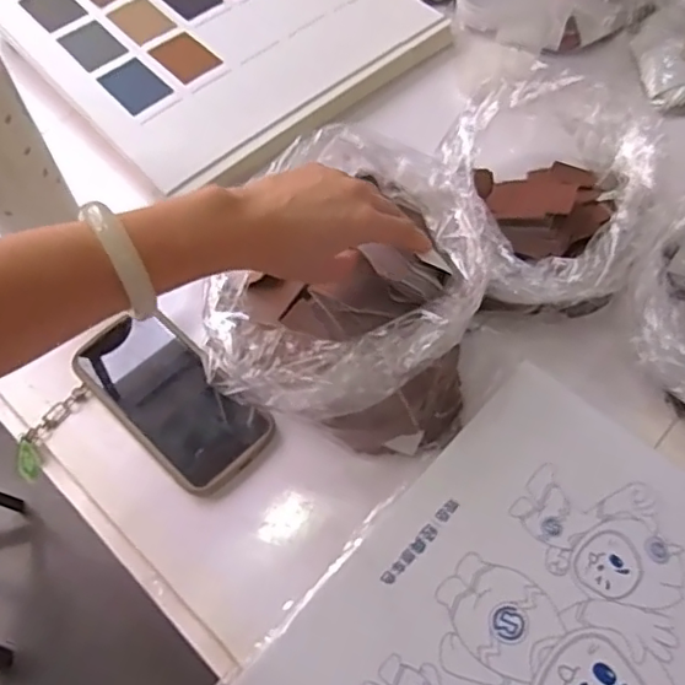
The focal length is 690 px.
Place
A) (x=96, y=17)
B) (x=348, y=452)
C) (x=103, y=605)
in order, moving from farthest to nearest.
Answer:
1. (x=103, y=605)
2. (x=96, y=17)
3. (x=348, y=452)

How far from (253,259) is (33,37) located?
0.50 metres

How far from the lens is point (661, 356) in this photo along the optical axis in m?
0.47

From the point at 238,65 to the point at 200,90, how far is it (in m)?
0.05

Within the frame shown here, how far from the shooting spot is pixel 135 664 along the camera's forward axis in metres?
1.12

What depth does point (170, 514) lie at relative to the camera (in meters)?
0.49

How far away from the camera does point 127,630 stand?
1143mm

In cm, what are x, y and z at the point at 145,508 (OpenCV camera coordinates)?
(-14.2, 12.0, 49.6)

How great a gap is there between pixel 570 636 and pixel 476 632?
0.180ft

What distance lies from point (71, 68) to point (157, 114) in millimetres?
118

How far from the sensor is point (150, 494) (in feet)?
1.64

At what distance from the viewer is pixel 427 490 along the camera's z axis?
456 millimetres

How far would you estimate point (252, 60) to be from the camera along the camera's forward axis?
27.44 inches

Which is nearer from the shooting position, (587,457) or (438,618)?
(438,618)

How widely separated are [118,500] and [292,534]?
5.24 inches

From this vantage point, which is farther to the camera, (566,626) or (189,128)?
(189,128)

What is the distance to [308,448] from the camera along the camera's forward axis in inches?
20.05

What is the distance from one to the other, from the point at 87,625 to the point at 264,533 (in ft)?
2.79

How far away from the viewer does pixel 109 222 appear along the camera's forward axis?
14.03 inches

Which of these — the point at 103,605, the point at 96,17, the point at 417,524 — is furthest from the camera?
the point at 103,605

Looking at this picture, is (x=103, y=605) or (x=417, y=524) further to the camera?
(x=103, y=605)

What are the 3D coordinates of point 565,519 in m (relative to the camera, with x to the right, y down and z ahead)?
(0.143, 0.114, 0.441)

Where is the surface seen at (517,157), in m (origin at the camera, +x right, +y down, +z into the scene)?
(0.159, -0.168, 0.627)
